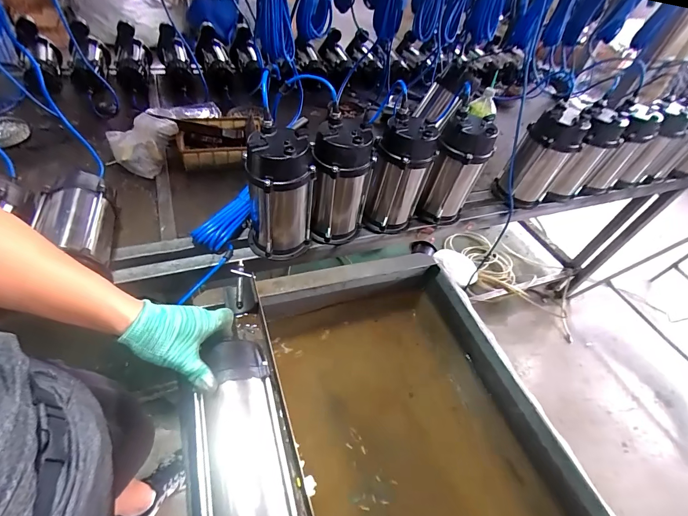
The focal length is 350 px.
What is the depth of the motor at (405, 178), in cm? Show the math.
Opposite edges: (420, 118), (374, 232)
Real span ≈ 28.2 cm
Span in the image = √((420 - 374)² + (232 - 118)²) = 123 px
Distance = focal length · real span / span in the image = 350 · 28.2 / 123 = 80.2 cm
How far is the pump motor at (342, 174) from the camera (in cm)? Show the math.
Opposite edges: (334, 103), (330, 244)
Real span ≈ 30.7 cm
Span in the image = √((334 - 330)² + (244 - 103)²) = 141 px
Distance = focal length · real span / span in the image = 350 · 30.7 / 141 = 76.2 cm
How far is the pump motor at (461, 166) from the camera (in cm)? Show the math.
Opposite edges: (475, 116), (439, 224)
Real span ≈ 27.8 cm
Span in the image = √((475 - 439)² + (224 - 116)²) = 114 px
Distance = focal length · real span / span in the image = 350 · 27.8 / 114 = 85.4 cm
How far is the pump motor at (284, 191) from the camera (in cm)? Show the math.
Opposite edges: (268, 122), (274, 260)
Real span ≈ 28.0 cm
Span in the image = √((274 - 268)² + (260 - 122)²) = 138 px
Distance = focal length · real span / span in the image = 350 · 28.0 / 138 = 71.0 cm
